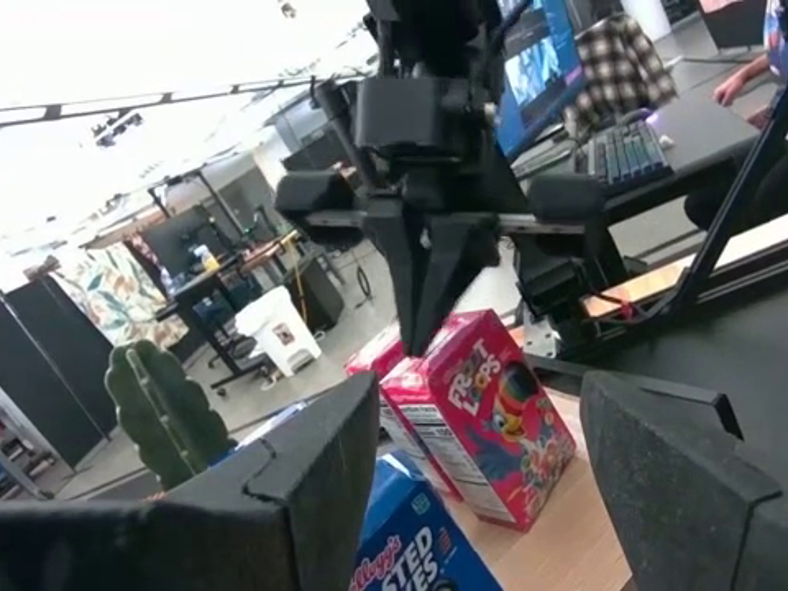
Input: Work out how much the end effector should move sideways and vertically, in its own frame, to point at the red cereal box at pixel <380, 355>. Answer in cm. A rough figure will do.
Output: 5cm to the left, 10cm down
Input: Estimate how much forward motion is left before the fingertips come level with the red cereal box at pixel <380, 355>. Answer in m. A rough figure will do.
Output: 0.22m
